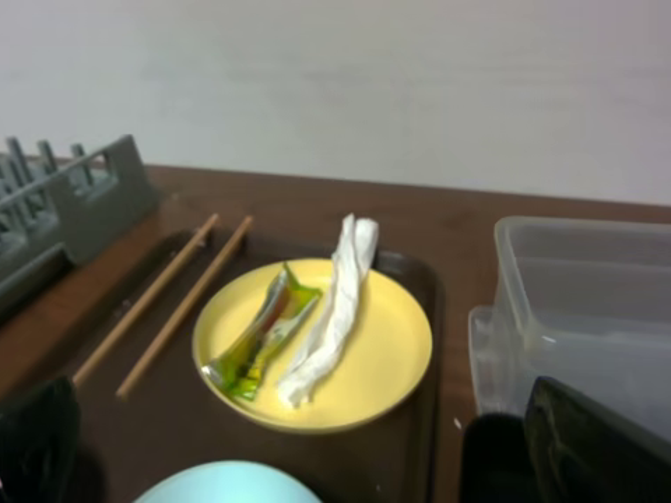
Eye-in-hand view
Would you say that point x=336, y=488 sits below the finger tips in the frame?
yes
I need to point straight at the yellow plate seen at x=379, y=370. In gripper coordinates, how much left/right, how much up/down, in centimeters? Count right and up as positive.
[6.1, -15.4]
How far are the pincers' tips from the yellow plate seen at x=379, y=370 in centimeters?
26.1
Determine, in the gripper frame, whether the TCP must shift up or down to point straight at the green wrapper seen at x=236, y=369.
down
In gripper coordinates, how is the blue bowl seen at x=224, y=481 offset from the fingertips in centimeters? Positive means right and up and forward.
[-3.8, -13.8, 9.3]
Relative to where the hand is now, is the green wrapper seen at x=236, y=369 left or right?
left
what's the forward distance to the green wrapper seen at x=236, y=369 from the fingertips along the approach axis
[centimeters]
19.4
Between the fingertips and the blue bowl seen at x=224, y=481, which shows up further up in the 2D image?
the fingertips
